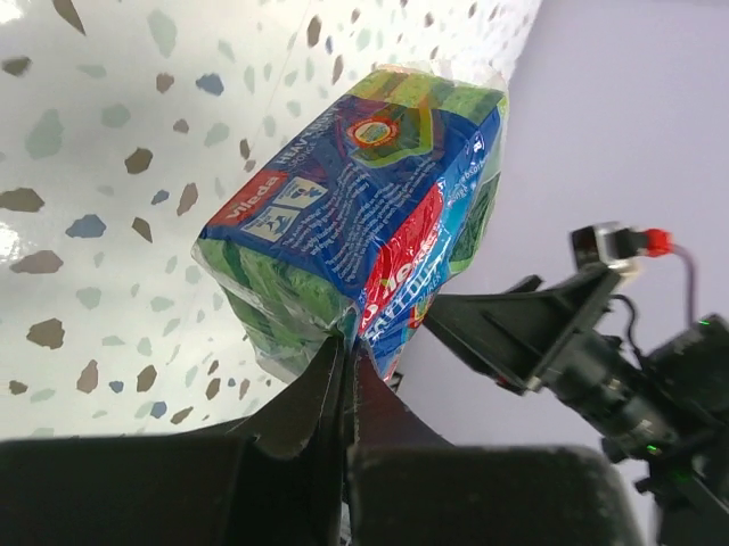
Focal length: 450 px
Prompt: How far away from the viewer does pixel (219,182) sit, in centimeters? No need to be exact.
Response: Roughly 28 cm.

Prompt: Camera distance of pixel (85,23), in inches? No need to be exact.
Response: 7 in, roughly.

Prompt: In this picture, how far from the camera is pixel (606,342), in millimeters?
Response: Depth: 322 mm.

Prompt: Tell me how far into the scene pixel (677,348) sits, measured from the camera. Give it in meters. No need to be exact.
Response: The depth is 0.31 m.

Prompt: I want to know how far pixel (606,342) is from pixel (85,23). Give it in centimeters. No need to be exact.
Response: Approximately 36 cm.

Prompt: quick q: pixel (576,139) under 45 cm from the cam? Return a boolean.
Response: False

